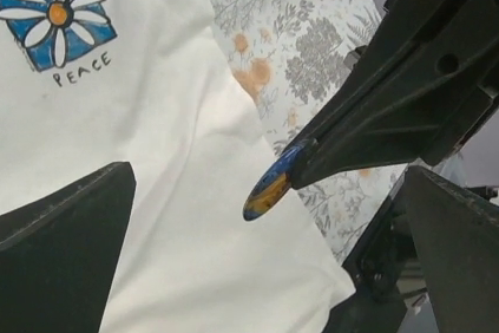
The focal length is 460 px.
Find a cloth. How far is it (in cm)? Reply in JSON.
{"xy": [61, 54], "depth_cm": 35.5}
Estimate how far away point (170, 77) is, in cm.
42.3
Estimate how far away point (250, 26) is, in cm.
52.7
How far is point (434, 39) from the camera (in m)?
0.192
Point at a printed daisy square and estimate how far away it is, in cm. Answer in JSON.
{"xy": [53, 14], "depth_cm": 35.8}
